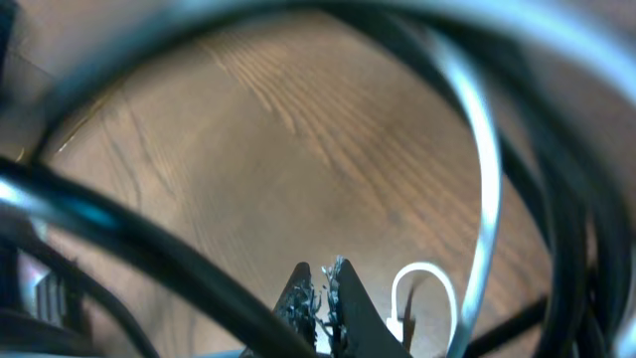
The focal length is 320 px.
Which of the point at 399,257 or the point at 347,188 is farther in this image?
the point at 347,188

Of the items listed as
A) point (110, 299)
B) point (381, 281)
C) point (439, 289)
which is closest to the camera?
point (439, 289)

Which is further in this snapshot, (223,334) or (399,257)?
(223,334)

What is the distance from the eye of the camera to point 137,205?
490mm

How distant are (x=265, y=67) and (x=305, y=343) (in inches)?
18.71

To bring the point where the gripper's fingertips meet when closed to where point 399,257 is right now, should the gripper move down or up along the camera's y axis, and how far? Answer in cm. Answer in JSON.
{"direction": "down", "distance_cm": 3.3}

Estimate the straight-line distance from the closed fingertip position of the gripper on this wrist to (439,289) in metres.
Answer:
0.19

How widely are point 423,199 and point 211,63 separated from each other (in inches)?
17.92

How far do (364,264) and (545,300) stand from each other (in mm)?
134

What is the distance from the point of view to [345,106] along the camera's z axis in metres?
0.38

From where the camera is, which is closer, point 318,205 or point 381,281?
point 381,281

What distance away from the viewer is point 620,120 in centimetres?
24.3

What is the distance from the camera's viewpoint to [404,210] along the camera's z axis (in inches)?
11.52

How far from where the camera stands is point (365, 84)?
0.38 metres

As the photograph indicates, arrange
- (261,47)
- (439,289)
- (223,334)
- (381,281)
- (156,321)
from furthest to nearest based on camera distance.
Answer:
(261,47) → (156,321) → (223,334) → (381,281) → (439,289)

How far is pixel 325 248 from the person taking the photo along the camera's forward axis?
313 mm

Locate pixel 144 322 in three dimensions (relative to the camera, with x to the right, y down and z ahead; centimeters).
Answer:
(-20.4, 17.3, 38.2)

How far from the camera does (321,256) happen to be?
312 mm

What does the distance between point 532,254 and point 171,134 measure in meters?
0.51

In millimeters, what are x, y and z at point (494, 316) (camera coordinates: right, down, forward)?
(128, 99, 228)

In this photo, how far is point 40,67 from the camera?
2.037ft

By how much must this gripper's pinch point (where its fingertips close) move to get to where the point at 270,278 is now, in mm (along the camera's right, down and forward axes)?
(-45, 68, 233)

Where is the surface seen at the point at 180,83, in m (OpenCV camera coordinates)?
(-0.248, -0.174, 0.592)

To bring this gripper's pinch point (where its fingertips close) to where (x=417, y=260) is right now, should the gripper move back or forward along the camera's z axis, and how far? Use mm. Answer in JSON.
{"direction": "forward", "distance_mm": 174}

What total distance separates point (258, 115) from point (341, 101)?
0.408 feet

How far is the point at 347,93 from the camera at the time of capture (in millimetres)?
386

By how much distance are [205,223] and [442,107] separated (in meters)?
0.31
